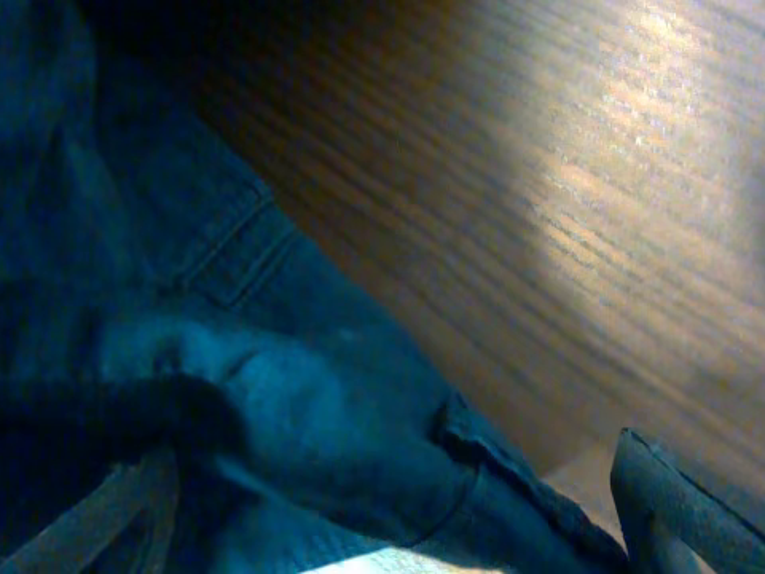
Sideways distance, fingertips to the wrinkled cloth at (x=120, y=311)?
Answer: 8.6 cm left, more or less.
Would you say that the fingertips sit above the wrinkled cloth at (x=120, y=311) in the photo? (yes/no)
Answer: No.
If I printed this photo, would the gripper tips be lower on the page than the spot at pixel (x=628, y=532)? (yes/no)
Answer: No.
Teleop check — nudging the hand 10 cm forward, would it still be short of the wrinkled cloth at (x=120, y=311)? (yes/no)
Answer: no
